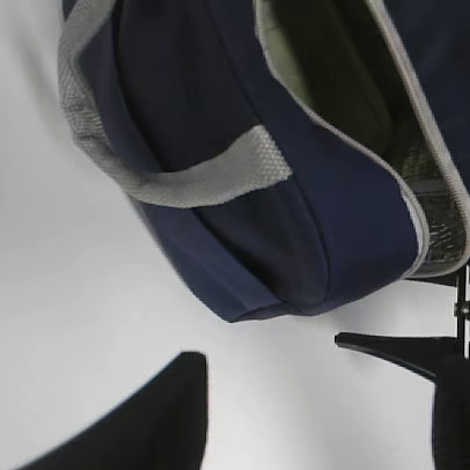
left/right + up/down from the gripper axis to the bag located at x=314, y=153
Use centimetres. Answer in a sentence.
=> Shift 0.3cm to the left and 3.9cm up.
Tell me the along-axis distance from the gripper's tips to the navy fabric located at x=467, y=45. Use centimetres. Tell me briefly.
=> 17.3cm forward.
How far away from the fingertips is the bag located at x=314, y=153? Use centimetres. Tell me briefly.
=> Approximately 9.0cm.
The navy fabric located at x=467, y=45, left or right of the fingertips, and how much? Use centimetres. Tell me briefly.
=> Should be 6.4cm to the right.
